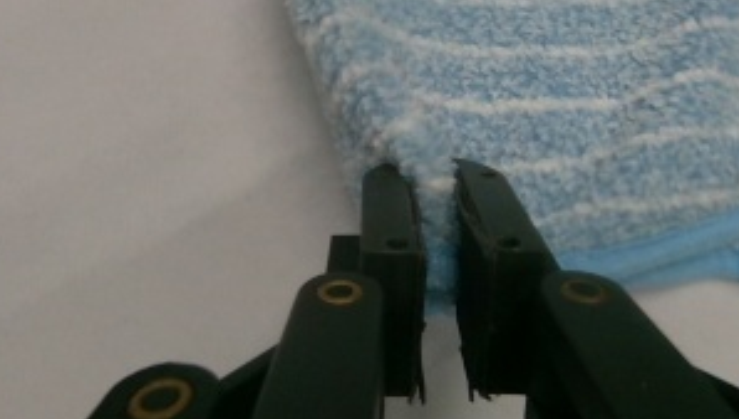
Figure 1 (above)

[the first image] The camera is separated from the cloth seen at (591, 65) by 4.9 in.
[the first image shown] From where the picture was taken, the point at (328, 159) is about 4.8 in away.
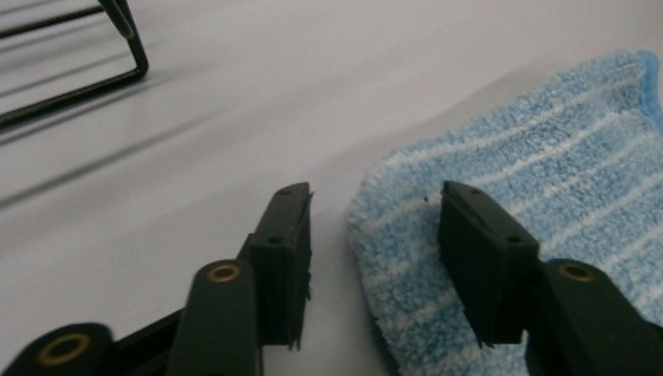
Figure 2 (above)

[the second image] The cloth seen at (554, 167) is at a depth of 4.7 in.
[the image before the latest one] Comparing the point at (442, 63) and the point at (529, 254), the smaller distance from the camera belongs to the point at (529, 254).
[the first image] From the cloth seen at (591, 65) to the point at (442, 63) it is 1.5 in.
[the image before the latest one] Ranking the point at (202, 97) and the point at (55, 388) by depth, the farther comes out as the point at (202, 97).
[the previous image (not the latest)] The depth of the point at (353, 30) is 4.1 in.
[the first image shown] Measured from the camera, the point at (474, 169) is 3.6 in away.
